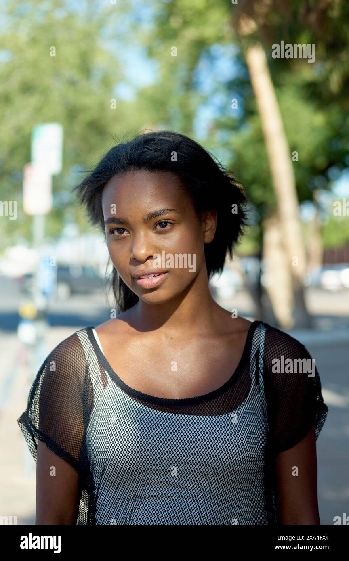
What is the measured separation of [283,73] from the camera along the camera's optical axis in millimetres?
9141

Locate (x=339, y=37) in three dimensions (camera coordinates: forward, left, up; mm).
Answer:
(8180, -1953, 2873)

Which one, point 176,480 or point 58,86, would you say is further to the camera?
point 58,86

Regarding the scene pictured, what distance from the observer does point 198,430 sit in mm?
1507

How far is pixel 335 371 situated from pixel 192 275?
32.5 ft

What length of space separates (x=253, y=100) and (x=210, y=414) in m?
16.7

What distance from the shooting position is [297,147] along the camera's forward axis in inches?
680

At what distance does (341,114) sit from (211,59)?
4477 millimetres

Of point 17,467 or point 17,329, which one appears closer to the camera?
point 17,467

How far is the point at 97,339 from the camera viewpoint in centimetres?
162

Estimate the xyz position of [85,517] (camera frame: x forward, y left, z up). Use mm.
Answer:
(1562, 202, -534)

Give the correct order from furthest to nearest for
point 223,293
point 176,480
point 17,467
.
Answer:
point 223,293 → point 17,467 → point 176,480

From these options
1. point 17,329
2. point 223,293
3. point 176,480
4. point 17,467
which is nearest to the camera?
point 176,480

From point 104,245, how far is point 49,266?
13.6 feet

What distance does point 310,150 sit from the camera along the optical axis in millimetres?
17031

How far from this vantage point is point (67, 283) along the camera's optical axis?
32.0 m

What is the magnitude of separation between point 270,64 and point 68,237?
9.31 meters

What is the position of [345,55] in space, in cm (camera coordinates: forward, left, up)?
(867, -215, 281)

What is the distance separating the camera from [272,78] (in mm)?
9578

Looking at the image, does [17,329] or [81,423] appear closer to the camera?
[81,423]

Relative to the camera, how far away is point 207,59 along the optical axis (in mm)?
18016

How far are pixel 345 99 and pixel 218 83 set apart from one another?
883 centimetres

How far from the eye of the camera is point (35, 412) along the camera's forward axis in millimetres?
1603
